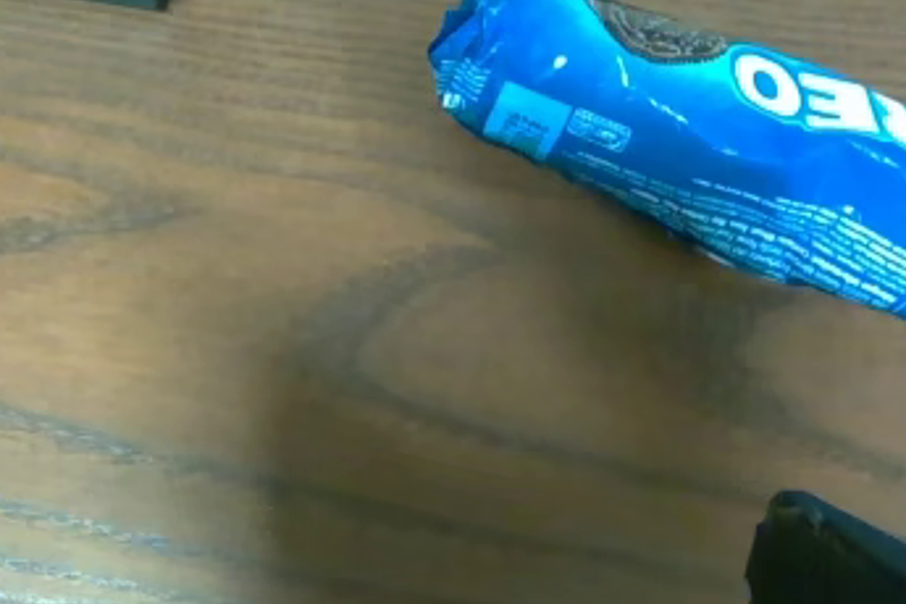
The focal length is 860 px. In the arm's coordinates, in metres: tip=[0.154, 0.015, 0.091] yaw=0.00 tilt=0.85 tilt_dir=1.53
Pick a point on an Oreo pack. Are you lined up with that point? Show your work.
Oreo pack: pixel (815, 174)
Going straight down, the gripper lands at: (315, 593)
Gap right in the image: about 0.111 m
Gap up in the image: about 0.086 m
Image right, in the arm's axes = (cos(yaw), sin(yaw)) = (cos(0.00), sin(0.00)) = (1.000, 0.000)
Image up, in the arm's axes = (-sin(yaw), cos(yaw)) = (0.000, 1.000)
Move = gap right * image right + gap up * image up = 0.111 * (1.000, 0.000) + 0.086 * (0.000, 1.000) = (0.111, 0.086) m
New position = tip + move = (0.154, 0.015) + (0.111, 0.086) = (0.265, 0.101) m
Length of the move = sqrt(0.111^2 + 0.086^2) = 0.140 m
Lined up (within 0.02 m)? 0.140 >= 0.02, so no
